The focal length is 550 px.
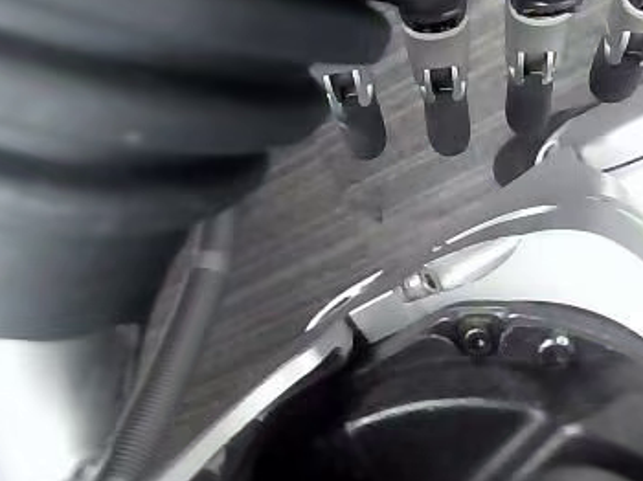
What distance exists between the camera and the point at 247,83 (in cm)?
5.4

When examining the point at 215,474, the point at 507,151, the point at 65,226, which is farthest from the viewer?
the point at 507,151

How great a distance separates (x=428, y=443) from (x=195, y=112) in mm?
45

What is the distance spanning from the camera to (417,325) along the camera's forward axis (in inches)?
3.60

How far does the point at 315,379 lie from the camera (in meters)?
0.077

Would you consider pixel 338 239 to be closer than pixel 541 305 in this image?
No

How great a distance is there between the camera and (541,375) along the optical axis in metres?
0.069

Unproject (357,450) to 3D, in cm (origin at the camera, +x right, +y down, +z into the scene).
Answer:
(0.5, 2.6, 6.8)

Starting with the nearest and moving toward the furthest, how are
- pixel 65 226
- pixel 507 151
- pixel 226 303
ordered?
1. pixel 65 226
2. pixel 507 151
3. pixel 226 303

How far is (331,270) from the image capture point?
2.208 feet

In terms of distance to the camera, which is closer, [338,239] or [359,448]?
[359,448]

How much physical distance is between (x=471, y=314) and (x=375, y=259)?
0.561 m

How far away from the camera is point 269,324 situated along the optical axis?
726 millimetres

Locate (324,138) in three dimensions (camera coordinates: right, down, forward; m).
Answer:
(0.005, -0.116, 0.640)

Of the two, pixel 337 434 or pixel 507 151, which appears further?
pixel 507 151

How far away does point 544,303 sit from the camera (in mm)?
89

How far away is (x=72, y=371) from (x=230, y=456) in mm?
23

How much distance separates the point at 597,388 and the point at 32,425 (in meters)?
0.075

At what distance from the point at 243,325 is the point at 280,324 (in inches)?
2.13

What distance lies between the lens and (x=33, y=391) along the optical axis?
0.075 meters

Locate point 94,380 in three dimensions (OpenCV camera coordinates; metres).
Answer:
(-0.029, 0.018, 0.077)

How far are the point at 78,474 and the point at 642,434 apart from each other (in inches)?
3.10

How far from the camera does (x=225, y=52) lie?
0.049m
